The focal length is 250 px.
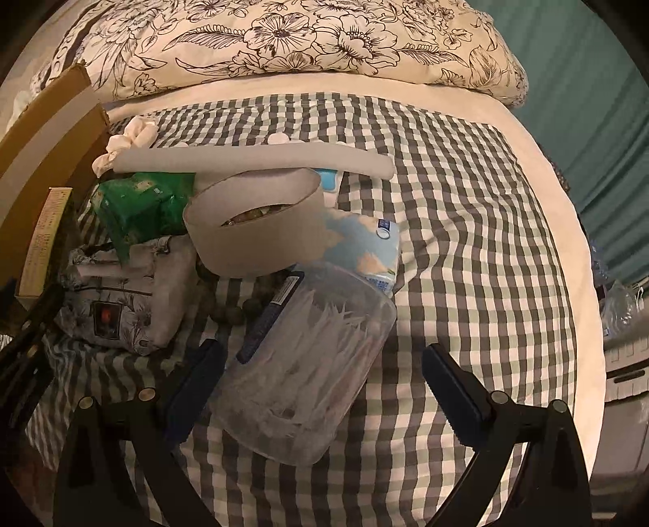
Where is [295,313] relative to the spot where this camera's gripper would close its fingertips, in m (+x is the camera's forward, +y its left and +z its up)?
(0.008, 0.017, 0.014)

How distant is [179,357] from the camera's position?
0.437 ft

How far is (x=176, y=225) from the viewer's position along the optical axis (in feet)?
0.449

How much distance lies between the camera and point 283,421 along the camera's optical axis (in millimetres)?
113

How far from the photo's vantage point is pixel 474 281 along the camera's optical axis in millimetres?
167

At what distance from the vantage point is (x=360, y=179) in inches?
7.80

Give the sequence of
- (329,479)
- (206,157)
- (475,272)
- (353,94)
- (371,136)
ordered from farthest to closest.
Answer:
(353,94) > (371,136) > (475,272) > (206,157) > (329,479)

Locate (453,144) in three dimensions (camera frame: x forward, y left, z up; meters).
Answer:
(0.225, -0.143, 0.142)

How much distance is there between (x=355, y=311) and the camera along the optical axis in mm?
138

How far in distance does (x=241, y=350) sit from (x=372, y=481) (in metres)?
0.113

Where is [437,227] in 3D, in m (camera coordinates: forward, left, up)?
(0.181, -0.089, 0.035)

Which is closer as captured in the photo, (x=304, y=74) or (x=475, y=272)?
(x=475, y=272)

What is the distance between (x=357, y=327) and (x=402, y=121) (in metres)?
0.225

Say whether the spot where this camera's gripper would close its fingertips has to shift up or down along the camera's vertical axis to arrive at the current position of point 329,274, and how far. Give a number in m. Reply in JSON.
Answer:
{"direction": "up", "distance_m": 0.035}

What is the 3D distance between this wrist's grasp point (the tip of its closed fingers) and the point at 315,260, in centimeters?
4.7

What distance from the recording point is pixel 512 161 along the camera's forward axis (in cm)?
21.5

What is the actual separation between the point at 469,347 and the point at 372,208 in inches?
5.00

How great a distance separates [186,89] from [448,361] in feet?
1.558

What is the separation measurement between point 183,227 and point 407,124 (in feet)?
0.784

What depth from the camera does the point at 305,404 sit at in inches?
4.61

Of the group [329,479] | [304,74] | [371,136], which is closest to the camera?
[329,479]

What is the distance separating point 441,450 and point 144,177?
26.8 cm

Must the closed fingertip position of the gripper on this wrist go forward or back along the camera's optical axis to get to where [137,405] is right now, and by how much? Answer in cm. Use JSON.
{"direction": "back", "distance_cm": 7.6}

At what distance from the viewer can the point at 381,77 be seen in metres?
0.309

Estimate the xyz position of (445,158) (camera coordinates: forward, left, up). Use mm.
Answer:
(212, -122, 114)

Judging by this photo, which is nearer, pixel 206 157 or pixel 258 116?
pixel 206 157
